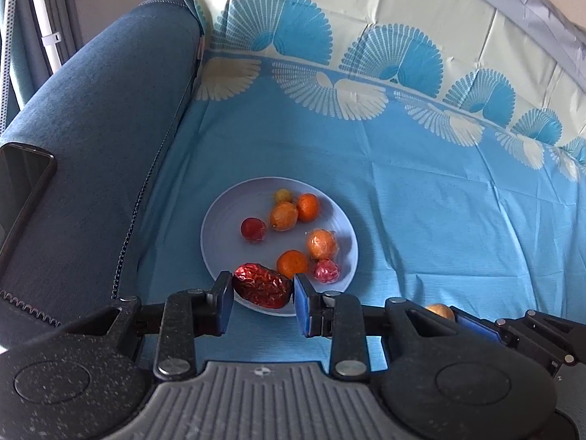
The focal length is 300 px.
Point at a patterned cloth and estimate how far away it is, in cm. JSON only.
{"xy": [435, 200], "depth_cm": 46.5}
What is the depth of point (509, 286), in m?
0.368
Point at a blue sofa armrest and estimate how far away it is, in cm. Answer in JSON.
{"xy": [104, 138], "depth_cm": 28.5}
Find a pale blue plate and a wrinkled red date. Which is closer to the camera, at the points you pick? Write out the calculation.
Pale blue plate: at (229, 206), depth ~ 38.8 cm
Wrinkled red date: at (261, 288), depth ~ 13.6 cm
Comparison: 13.6 < 38.8
Answer: wrinkled red date
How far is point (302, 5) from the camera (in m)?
0.517
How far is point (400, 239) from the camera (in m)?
0.411
